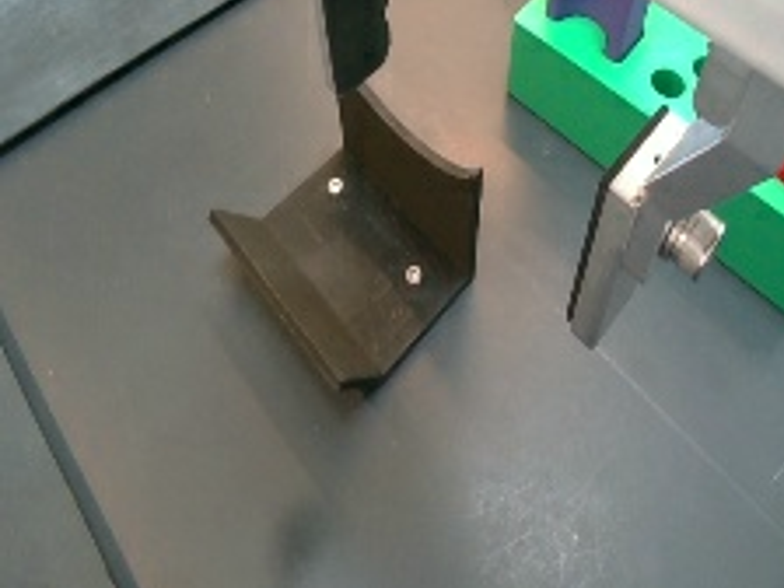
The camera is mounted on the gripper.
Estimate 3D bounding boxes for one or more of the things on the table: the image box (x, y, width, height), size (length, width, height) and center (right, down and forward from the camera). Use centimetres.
black plastic bracket: [210, 88, 273, 300]; [11.9, 10.7, 6.1]; [-2.8, -2.9, 32.5] cm

